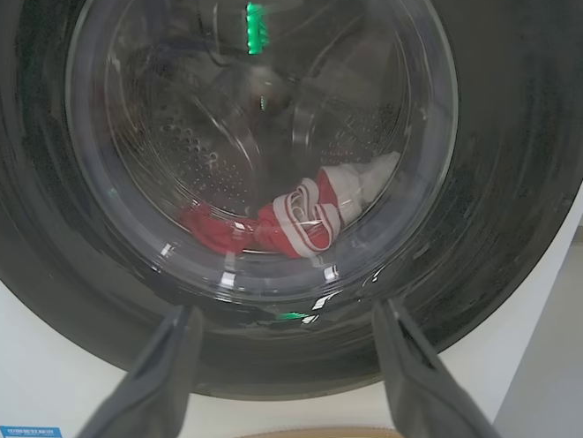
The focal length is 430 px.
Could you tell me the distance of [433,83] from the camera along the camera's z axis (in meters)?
0.33

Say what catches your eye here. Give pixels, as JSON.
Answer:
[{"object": "perforated drum wall", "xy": [196, 143]}]

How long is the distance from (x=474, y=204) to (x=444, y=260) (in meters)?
0.05

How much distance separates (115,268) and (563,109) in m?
0.36

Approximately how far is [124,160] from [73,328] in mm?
148

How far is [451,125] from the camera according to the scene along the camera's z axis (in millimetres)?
336

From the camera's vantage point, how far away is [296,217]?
454 mm

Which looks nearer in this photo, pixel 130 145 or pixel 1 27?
pixel 1 27

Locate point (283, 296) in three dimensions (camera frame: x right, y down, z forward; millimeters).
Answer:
(-8, 72, 398)

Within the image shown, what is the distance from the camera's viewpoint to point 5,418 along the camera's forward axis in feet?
1.43

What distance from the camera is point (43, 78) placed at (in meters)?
0.30

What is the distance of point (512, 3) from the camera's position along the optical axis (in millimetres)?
273

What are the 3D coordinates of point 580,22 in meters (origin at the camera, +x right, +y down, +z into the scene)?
(0.185, -0.126, 0.272)

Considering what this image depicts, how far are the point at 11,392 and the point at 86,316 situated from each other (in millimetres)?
162

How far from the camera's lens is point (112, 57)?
328 mm

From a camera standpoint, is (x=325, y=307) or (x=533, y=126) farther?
(x=325, y=307)

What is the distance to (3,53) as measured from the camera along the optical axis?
283 millimetres
